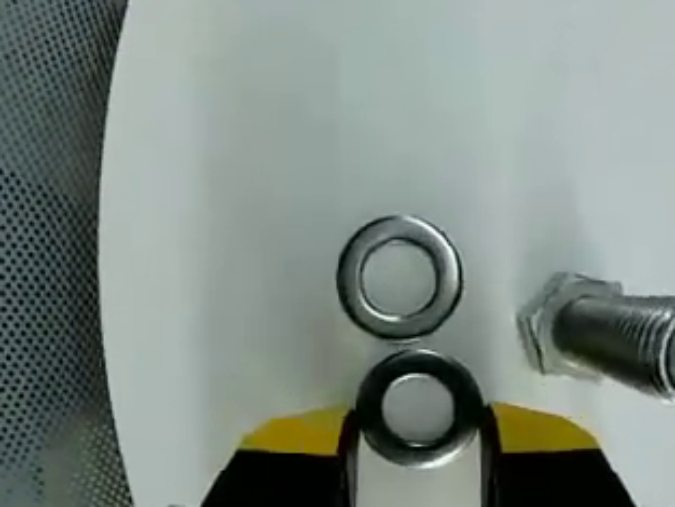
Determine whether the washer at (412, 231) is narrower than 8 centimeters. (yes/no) Yes
